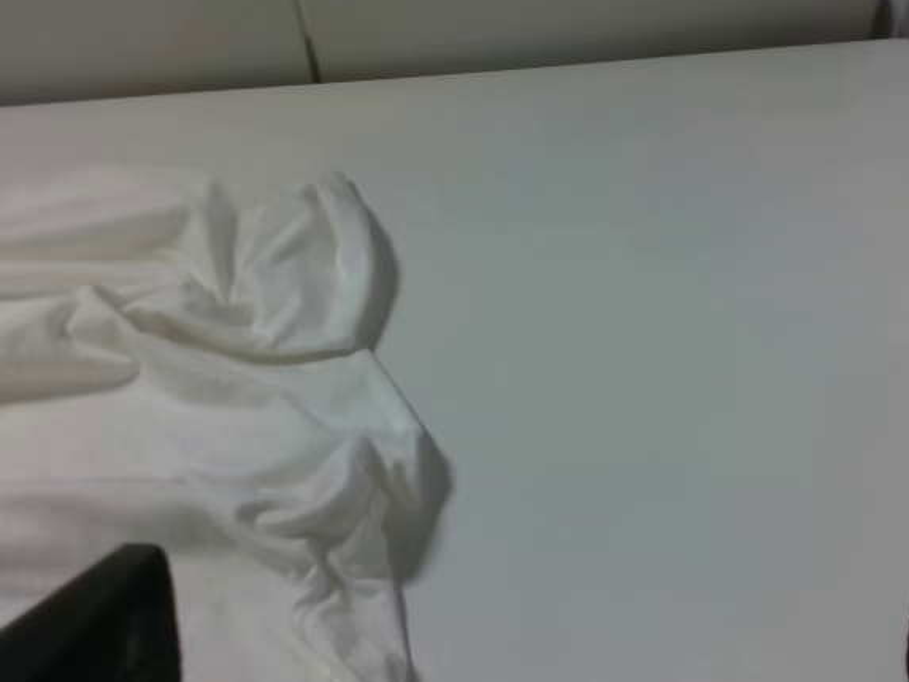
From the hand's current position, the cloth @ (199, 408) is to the left.
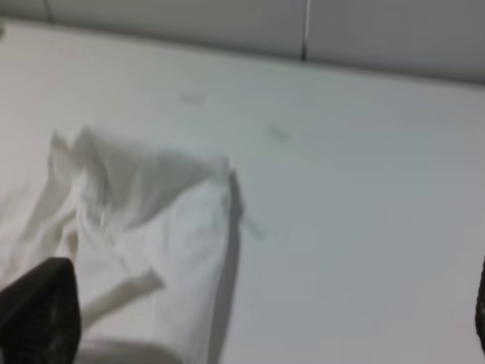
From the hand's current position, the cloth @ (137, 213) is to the left.
